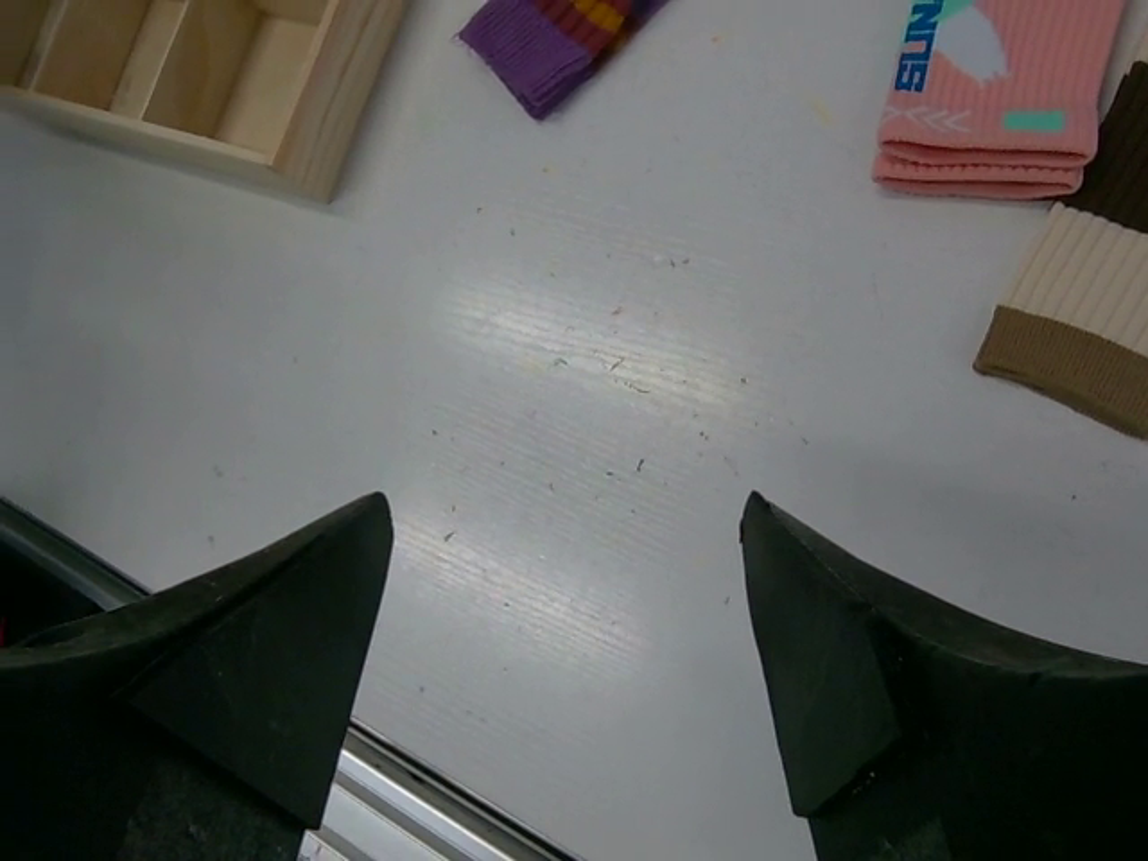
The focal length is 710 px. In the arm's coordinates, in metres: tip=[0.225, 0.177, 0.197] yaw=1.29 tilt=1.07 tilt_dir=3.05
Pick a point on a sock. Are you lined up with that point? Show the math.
Sock: at (991, 108)
Spot straight below the gripper: (720, 531)
Gap right in the picture ~ 0.124 m
Gap up in the picture ~ 0.174 m
Picture right, in the arm's axes = (cos(yaw), sin(yaw)) = (cos(1.29), sin(1.29)) = (0.277, 0.961)
Picture up, in the arm's axes = (-sin(yaw), cos(yaw)) = (-0.961, 0.277)
Move = gap right * picture right + gap up * picture up = 0.124 * (0.277, 0.961) + 0.174 * (-0.961, 0.277) = (-0.133, 0.167) m
Target = tip + move = (0.225, 0.177) + (-0.133, 0.167) = (0.092, 0.344) m
Length of the move = sqrt((-0.133)**2 + 0.167**2) = 0.213 m
Lined up (within 0.02 m)? 0.213 >= 0.02, so no
